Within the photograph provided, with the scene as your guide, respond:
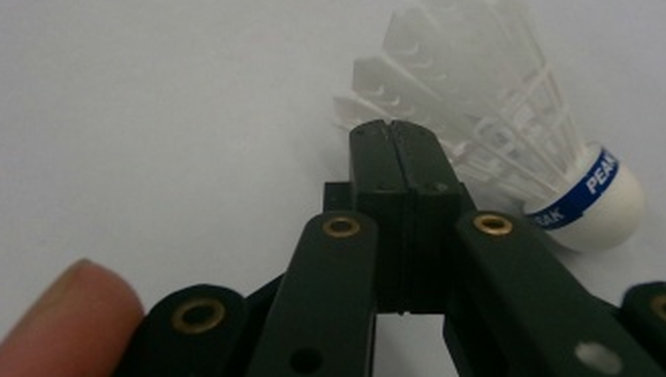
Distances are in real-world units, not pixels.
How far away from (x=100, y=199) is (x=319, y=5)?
0.105 m

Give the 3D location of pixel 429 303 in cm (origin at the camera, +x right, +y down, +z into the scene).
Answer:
(1.8, 2.2, 8.4)

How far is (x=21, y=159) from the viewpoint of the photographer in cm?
15.3

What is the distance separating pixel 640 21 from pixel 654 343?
148mm

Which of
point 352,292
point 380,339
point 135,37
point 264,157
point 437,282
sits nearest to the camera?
point 352,292

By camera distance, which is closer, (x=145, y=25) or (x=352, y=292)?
(x=352, y=292)

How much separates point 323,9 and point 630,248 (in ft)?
0.436

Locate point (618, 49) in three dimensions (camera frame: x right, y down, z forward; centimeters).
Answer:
(10.2, -5.0, 14.9)

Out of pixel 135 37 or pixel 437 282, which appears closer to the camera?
pixel 437 282

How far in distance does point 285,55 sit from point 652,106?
0.128 metres

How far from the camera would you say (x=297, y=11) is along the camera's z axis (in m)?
0.170

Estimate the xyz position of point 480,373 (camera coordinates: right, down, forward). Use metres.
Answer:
(0.023, 0.029, 0.068)

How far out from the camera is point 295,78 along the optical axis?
6.18 inches

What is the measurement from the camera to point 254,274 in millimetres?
130

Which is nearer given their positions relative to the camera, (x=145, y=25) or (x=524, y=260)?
(x=524, y=260)

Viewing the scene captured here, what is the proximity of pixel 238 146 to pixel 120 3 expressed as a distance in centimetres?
8.8

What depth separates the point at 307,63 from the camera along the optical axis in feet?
0.522

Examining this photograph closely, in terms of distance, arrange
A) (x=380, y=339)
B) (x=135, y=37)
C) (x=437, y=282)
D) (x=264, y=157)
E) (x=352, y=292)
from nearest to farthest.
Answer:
(x=352, y=292) < (x=437, y=282) < (x=380, y=339) < (x=264, y=157) < (x=135, y=37)

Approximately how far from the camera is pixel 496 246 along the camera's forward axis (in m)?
0.070

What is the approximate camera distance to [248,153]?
14.6 cm

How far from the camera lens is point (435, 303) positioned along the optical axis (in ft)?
0.276

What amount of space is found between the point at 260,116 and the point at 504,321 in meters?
0.113

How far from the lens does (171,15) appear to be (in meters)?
0.174
